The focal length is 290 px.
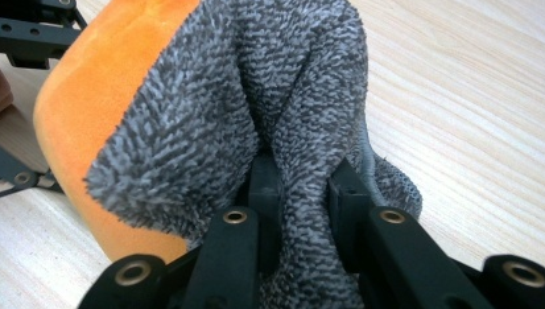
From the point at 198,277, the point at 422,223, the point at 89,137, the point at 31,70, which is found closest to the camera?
the point at 198,277

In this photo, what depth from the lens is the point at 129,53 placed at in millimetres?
109

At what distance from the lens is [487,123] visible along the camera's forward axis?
8.72 inches

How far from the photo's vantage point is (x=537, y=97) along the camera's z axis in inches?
9.19

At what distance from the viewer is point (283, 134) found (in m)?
0.090

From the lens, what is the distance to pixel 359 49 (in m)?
0.088

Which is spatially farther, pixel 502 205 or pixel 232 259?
pixel 502 205

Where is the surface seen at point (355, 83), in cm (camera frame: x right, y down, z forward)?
(2.5, -2.2, 8.8)

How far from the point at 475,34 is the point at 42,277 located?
37.2 centimetres

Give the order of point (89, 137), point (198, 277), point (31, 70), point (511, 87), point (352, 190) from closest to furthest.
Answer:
point (198, 277)
point (352, 190)
point (89, 137)
point (31, 70)
point (511, 87)

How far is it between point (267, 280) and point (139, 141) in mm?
51

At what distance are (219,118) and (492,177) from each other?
21.4 cm

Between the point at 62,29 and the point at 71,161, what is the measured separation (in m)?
0.100

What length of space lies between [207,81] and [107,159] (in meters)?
0.033

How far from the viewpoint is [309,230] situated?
0.250 feet

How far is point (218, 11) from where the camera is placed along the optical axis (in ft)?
0.262

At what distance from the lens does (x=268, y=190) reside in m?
0.078

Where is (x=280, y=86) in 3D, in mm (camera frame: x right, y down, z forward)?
(2, -21, 89)

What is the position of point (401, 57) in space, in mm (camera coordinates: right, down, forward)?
(108, -81, 240)

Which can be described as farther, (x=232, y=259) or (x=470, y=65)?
(x=470, y=65)

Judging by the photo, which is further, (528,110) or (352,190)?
(528,110)

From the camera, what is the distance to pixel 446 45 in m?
0.247

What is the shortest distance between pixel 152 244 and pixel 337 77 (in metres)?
0.086
